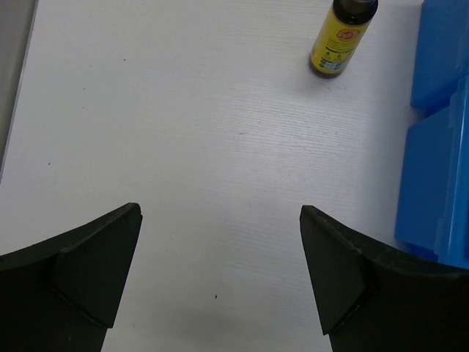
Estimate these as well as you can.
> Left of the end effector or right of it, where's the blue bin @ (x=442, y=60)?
Looks like right.
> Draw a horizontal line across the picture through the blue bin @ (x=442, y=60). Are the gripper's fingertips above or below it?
In the picture, the gripper's fingertips are below the blue bin @ (x=442, y=60).
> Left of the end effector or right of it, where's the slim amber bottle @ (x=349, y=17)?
Looks like right.
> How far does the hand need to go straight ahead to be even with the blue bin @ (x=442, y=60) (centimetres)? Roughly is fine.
Around 18 cm to go.
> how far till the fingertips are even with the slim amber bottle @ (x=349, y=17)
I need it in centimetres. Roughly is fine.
Still 17 cm.
